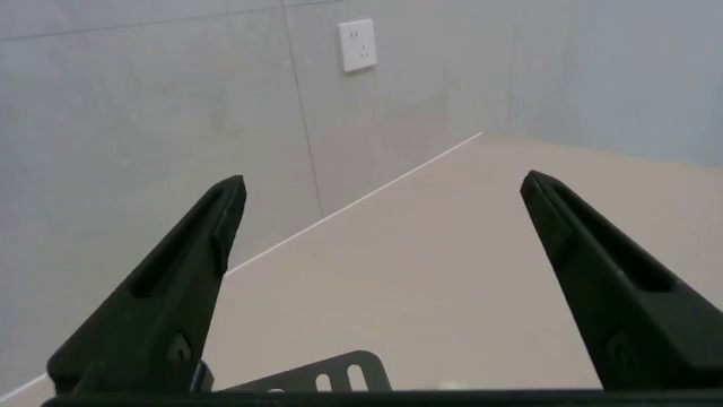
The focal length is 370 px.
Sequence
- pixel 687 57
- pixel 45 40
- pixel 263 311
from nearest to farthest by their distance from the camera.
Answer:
1. pixel 45 40
2. pixel 263 311
3. pixel 687 57

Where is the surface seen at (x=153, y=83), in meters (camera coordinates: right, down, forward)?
(-0.237, -0.147, 0.416)

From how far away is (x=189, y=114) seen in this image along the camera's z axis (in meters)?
0.453

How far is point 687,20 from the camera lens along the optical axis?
41.25 inches

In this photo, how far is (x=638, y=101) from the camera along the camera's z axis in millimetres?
1193

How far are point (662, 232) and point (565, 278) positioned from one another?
0.564 m

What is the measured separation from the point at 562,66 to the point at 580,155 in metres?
0.603

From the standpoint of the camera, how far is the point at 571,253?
0.324 feet

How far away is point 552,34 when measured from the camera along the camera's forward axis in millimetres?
1126

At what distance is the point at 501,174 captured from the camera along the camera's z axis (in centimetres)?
75.2

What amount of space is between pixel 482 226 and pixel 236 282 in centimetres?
39.5

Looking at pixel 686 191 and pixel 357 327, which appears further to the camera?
pixel 686 191

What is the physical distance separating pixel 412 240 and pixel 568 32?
1.028 meters

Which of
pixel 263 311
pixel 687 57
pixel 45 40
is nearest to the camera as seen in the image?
pixel 45 40

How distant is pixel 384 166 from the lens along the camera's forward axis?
74.6cm

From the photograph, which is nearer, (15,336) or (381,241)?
(15,336)

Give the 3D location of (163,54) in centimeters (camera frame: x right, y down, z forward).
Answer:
(-22.5, -17.9, 41.5)

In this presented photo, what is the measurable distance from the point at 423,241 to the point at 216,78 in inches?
14.76

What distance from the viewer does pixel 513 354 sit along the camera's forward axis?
14.64 inches

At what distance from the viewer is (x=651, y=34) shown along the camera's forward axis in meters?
1.088

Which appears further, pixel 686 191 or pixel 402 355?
pixel 686 191

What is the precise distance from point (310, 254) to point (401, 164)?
12.23 inches

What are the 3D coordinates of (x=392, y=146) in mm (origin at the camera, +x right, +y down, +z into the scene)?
(68, -130, 745)
